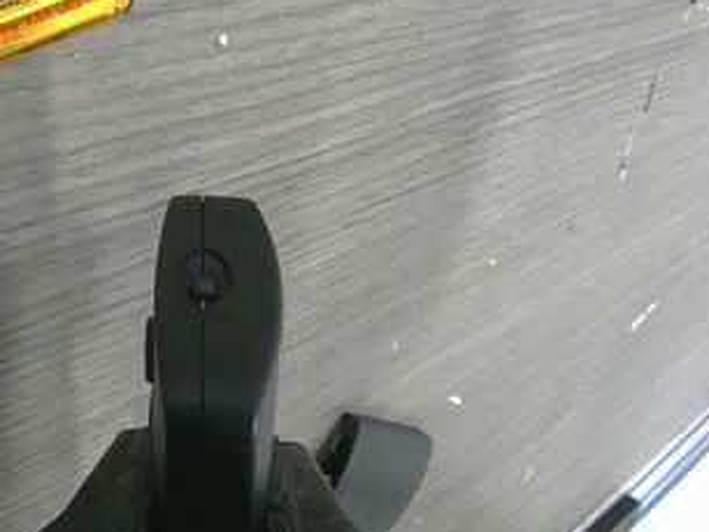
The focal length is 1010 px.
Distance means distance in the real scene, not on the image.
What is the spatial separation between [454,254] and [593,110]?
67 millimetres

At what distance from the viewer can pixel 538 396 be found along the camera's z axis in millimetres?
389

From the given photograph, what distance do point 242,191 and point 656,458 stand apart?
1.720 feet

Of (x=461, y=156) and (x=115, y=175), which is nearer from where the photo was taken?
(x=115, y=175)

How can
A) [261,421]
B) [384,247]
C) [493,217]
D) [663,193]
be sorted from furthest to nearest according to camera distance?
1. [663,193]
2. [493,217]
3. [384,247]
4. [261,421]

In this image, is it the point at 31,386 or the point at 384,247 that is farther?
the point at 384,247

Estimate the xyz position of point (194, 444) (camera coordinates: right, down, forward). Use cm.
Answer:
(-1.6, 1.8, 9.8)

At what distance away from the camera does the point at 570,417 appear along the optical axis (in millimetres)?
437

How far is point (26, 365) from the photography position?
15.8 centimetres

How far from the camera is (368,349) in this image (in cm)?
25.5

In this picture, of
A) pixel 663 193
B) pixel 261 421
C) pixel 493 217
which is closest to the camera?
pixel 261 421

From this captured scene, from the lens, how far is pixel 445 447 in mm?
334

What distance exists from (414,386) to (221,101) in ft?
0.464

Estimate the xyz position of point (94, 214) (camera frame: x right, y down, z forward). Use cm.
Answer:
(-4.1, -0.8, 15.6)

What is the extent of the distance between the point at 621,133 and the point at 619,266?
0.255 feet

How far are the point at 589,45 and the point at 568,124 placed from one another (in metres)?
0.023

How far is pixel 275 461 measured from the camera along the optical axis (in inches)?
4.86

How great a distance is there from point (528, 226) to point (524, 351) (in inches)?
2.45

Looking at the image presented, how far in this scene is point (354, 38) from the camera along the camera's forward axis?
0.192 meters

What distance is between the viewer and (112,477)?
11.6cm

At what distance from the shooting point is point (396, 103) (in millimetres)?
214

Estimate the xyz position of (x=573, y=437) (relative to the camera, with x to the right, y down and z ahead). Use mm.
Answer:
(95, 77, 458)

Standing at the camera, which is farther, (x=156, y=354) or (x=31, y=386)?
(x=31, y=386)
